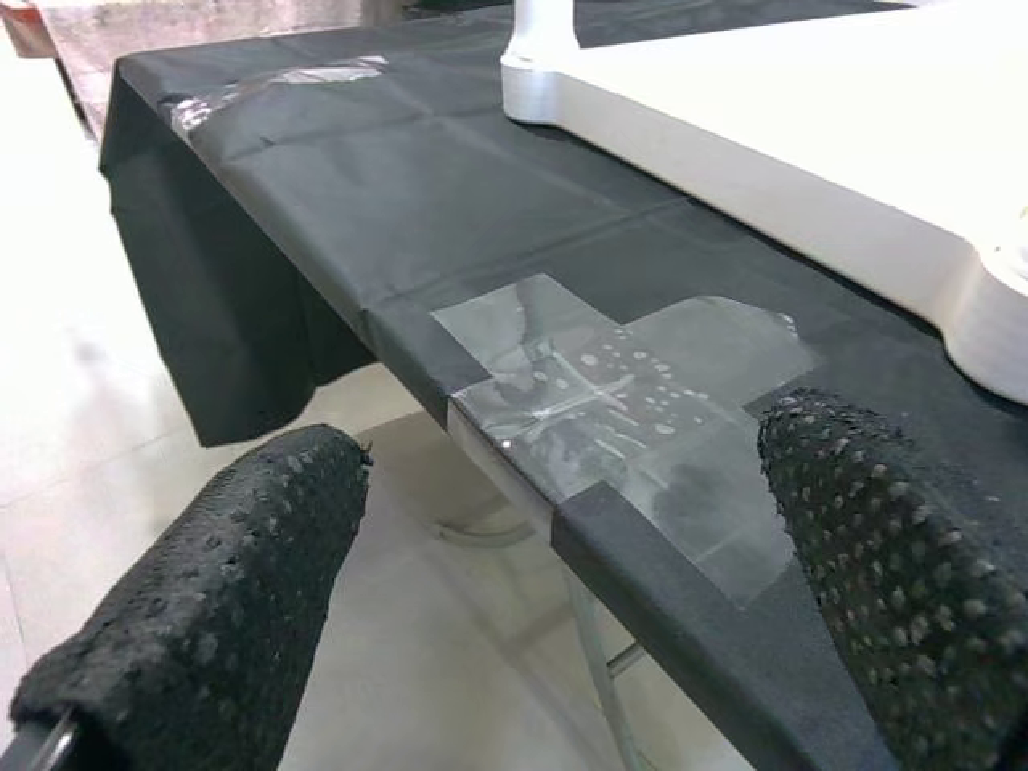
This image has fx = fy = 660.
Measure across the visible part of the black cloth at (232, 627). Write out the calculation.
True size ~ 2.4 cm
Edges: (149, 547), (301, 693)
Size in the image = sqrt((301 - 149)**2 + (693 - 547)**2) = 211 px
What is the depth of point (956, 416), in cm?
20.2
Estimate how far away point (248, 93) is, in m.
0.439
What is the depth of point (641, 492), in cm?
18.0
